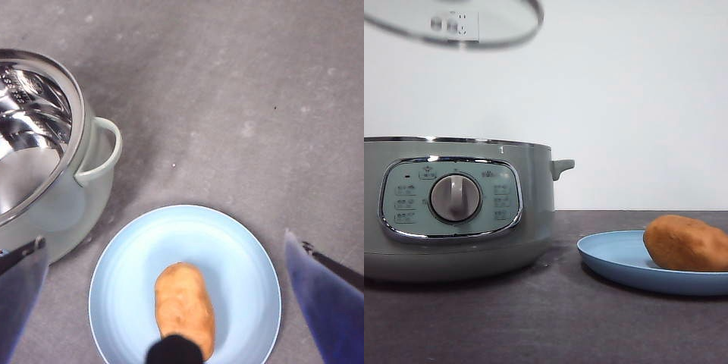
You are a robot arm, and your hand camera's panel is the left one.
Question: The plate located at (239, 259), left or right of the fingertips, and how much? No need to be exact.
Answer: 8 cm to the right

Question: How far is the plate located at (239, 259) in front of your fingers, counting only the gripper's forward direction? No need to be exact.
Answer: 21 cm

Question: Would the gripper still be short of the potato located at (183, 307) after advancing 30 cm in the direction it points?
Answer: No

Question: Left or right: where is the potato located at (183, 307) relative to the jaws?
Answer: Right

